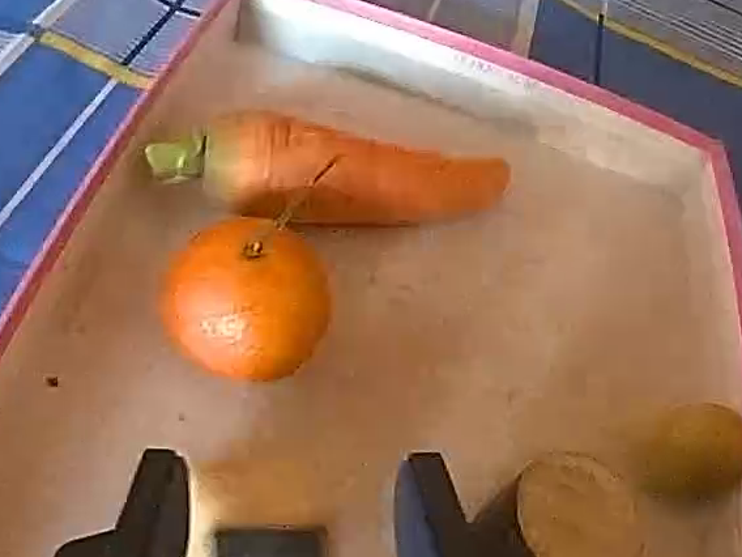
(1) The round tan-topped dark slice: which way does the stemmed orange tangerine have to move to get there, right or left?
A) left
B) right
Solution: B)
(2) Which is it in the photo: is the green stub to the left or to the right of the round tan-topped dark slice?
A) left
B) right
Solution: A)
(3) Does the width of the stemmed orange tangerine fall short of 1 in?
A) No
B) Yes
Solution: A)
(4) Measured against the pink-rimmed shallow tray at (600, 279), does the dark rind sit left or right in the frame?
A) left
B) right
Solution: A)
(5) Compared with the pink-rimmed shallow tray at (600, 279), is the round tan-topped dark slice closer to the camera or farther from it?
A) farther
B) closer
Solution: B)
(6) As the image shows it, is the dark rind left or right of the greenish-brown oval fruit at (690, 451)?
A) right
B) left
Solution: B)
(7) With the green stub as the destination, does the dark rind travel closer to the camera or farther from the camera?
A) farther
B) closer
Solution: A)
